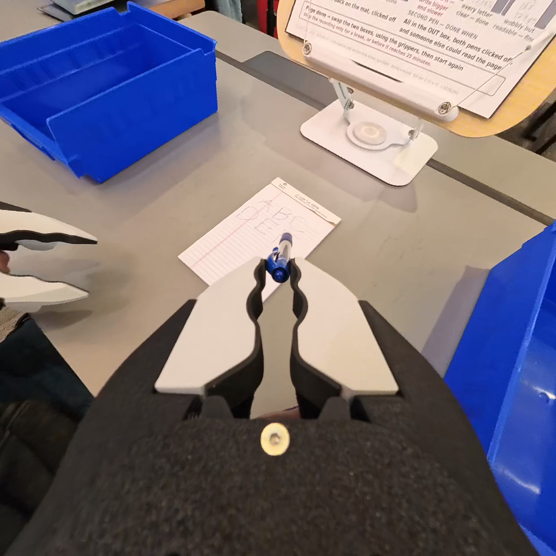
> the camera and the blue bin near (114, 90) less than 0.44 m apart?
Yes
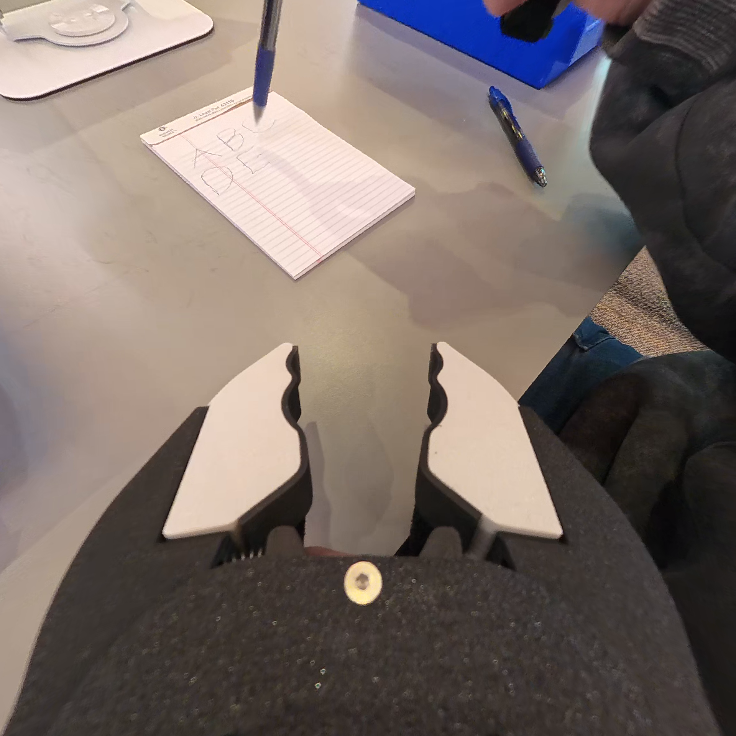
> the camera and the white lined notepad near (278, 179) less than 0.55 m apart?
Yes
